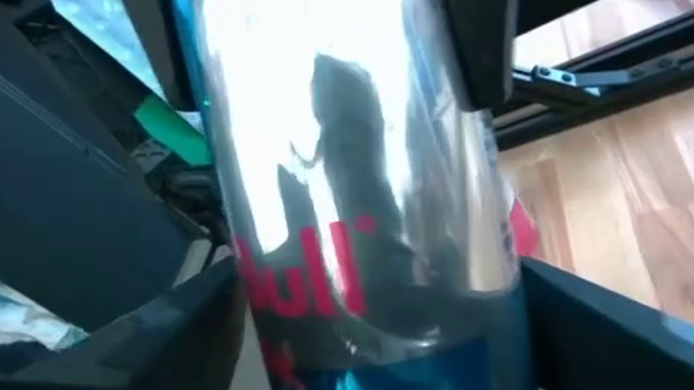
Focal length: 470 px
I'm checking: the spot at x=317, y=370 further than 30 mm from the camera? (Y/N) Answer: Y
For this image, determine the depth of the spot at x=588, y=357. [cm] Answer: 7.9 cm
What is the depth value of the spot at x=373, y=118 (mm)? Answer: 68 mm
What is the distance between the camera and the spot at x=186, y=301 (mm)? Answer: 80 mm
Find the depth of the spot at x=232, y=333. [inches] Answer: 3.7 in
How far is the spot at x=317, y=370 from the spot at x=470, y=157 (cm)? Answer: 4.1 cm
